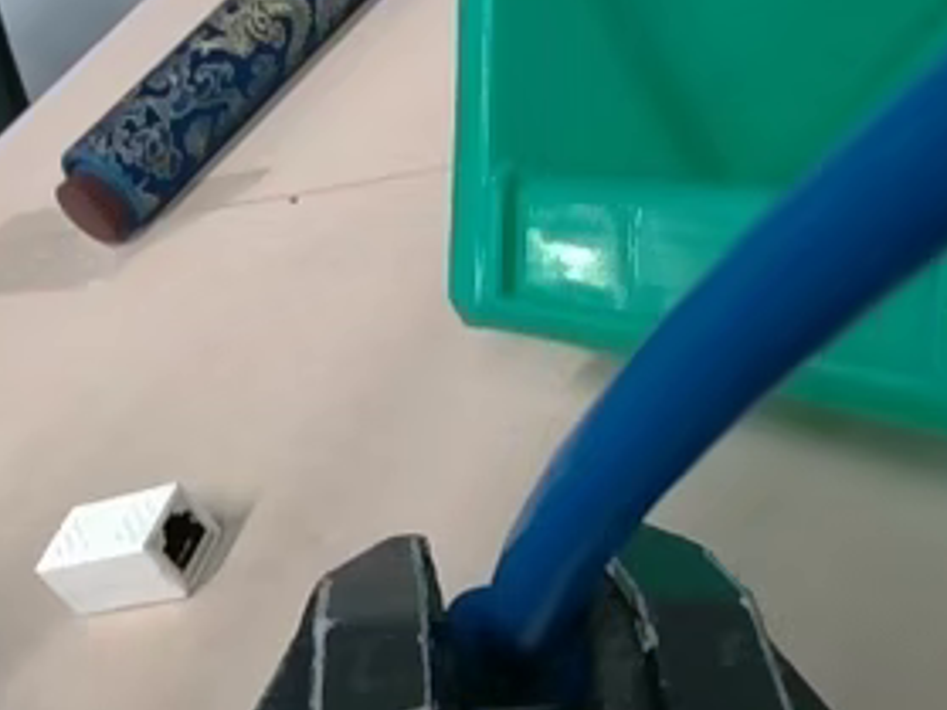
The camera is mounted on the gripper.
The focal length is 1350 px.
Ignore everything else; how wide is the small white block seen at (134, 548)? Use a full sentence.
In reality, the small white block seen at (134, 548) is 0.9 in wide.
